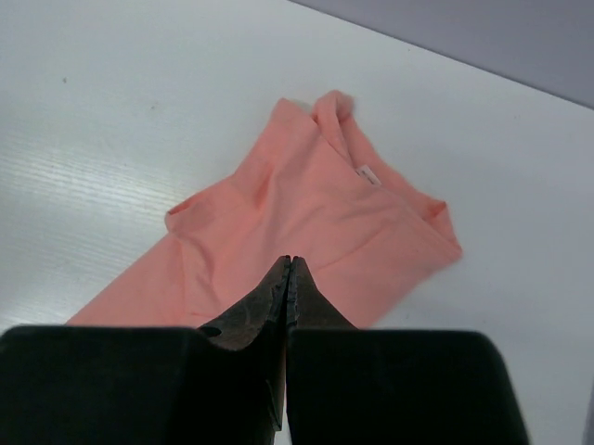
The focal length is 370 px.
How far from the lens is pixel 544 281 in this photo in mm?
392

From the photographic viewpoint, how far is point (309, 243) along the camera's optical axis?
353 mm

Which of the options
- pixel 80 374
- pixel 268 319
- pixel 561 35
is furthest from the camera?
pixel 561 35

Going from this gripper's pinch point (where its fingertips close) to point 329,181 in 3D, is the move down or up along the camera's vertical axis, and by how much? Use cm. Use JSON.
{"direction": "up", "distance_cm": 5.5}

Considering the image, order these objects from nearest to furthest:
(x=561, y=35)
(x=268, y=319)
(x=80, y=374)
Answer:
(x=80, y=374)
(x=268, y=319)
(x=561, y=35)

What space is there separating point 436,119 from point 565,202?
175 mm

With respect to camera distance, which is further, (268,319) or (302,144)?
(302,144)

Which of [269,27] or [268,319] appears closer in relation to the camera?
[268,319]

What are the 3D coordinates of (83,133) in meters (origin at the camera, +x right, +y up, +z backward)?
(-0.201, 0.079, -0.328)

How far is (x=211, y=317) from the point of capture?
0.33 metres

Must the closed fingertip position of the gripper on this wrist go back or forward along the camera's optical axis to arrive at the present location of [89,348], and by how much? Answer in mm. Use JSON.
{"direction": "back", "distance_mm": 116}

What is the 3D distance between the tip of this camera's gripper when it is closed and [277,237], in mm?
200

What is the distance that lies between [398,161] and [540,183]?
165mm

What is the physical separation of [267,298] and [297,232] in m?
0.25

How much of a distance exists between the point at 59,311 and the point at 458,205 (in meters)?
0.39

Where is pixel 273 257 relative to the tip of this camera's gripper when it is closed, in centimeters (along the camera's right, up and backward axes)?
(-2.4, -1.6, -19.6)

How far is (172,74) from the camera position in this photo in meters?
0.34

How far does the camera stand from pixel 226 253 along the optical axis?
0.34 m

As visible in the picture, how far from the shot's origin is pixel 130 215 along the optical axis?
1.086 ft

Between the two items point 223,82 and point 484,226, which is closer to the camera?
point 223,82

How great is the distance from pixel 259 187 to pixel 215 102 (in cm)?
9.3

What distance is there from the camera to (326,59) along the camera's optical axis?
36.5cm

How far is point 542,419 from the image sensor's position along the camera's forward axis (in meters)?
0.39

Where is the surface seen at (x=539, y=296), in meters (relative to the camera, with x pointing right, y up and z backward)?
(0.254, -0.082, -0.390)

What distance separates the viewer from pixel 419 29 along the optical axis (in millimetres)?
356

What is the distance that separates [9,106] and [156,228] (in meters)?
0.17

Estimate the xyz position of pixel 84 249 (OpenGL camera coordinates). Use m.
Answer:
(-0.197, -0.026, -0.324)
